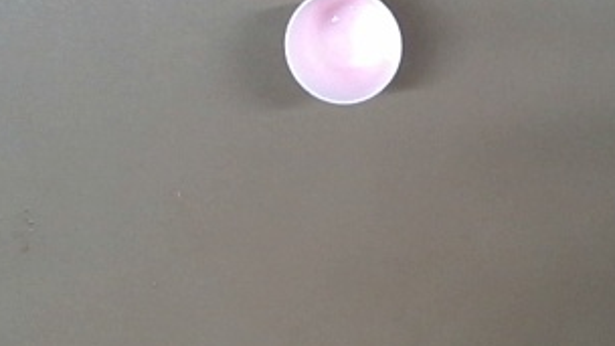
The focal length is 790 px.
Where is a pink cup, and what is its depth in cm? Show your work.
Position in the image: (340, 35)
Endpoints: (286, 46), (401, 46)
Span in the image = 401 - 286 = 115 px
Physical span: about 8.2 cm
Distance = focal length * physical span / span in the image = 790 * 8.2 / 115 = 56.3 cm
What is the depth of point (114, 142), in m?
0.63
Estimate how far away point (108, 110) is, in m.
0.62
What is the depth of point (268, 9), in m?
0.60
